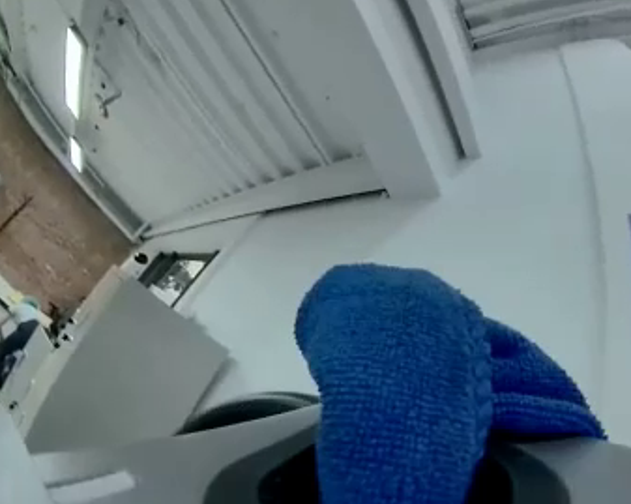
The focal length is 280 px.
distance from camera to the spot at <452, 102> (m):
0.9
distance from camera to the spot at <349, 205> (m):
1.4
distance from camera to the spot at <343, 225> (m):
1.2
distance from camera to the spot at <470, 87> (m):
0.9
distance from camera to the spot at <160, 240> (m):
4.4
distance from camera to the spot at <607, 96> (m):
0.7
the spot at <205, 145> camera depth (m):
2.2
